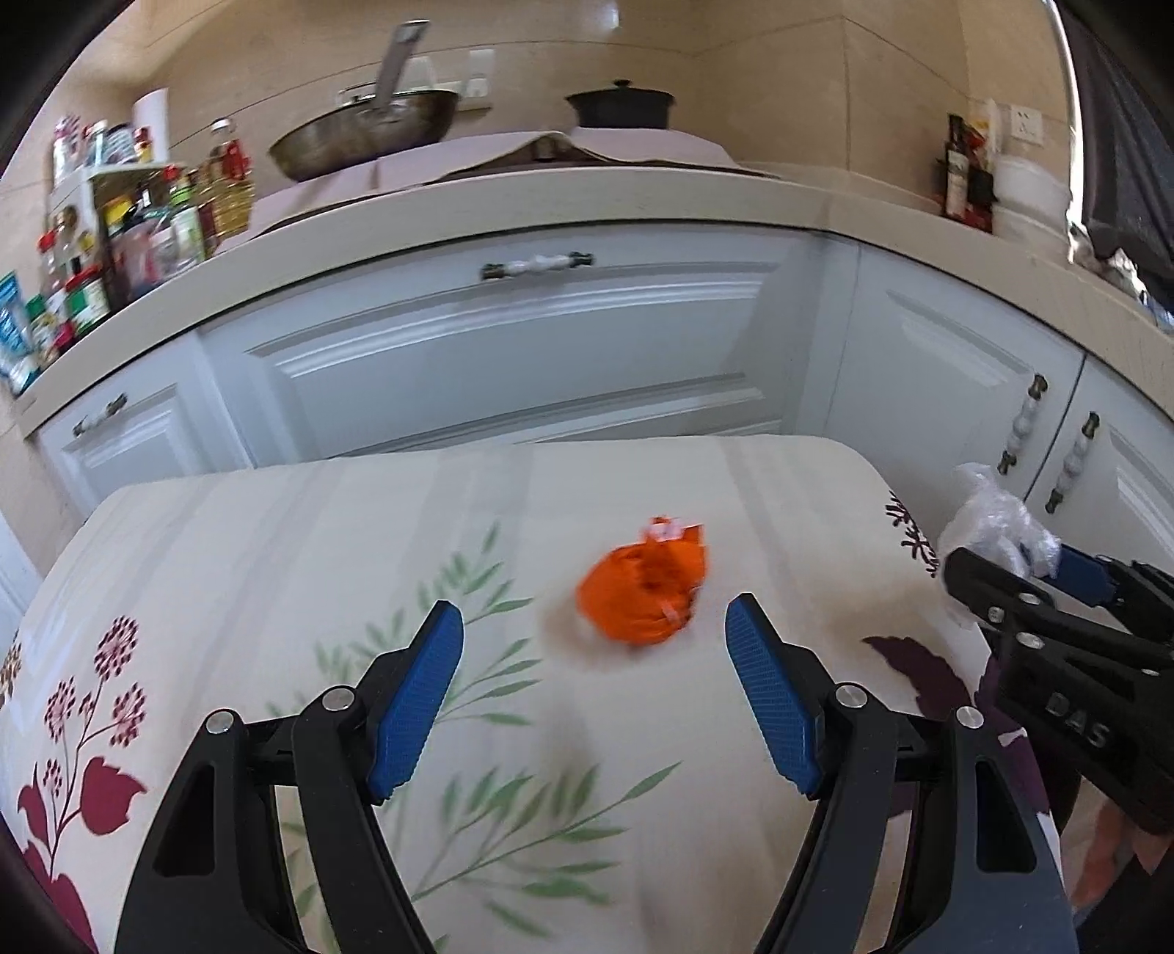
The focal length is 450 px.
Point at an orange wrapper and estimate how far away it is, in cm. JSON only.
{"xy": [637, 594], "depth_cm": 15.8}
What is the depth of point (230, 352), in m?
0.356
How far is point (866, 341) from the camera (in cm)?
50.7
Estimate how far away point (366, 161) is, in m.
0.436
